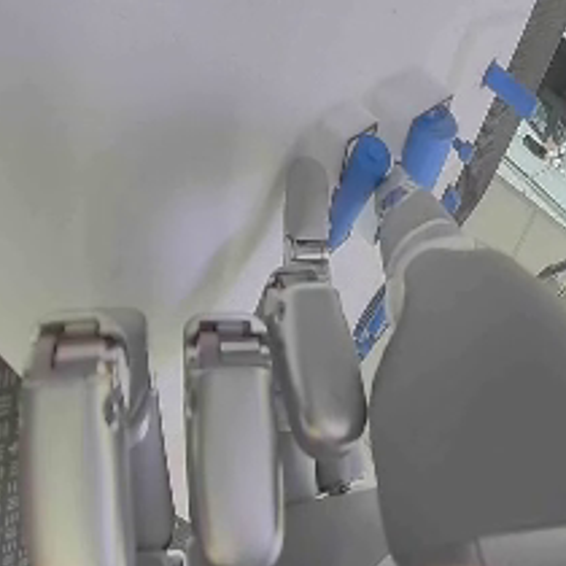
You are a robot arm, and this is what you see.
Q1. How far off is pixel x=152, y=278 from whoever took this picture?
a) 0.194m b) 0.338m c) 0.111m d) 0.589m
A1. c

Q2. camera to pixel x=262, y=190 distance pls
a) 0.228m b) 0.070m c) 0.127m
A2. c

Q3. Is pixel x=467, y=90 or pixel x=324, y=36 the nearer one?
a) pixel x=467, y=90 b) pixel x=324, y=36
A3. b

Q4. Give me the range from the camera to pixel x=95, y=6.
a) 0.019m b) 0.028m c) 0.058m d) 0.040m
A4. c

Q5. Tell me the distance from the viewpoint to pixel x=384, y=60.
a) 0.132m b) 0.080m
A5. a

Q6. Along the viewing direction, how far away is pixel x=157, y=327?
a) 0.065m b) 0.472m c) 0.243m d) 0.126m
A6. d

